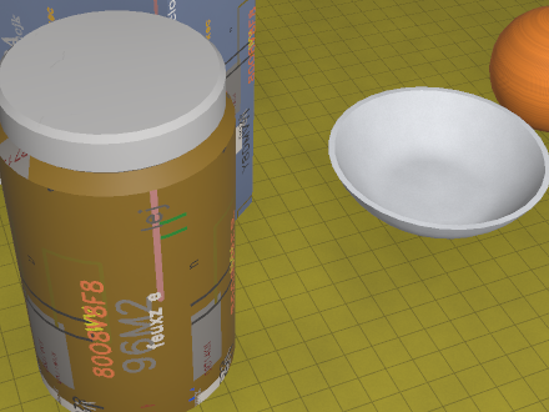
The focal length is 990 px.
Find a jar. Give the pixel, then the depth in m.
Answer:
[121, 210], 0.309 m

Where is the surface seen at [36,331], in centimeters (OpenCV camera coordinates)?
(-8.7, 4.6, 37.2)

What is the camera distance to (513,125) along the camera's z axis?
49.8cm

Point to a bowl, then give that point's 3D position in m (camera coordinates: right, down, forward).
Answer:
(439, 161), at (0.086, -0.023, 0.509)

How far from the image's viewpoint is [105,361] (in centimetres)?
35.9

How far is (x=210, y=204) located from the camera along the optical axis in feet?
1.080

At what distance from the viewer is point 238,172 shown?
0.460 metres

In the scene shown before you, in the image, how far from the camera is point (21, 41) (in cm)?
33.0

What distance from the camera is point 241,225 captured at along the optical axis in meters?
0.476

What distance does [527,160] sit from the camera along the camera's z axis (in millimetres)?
486

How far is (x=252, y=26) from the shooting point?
41.7cm
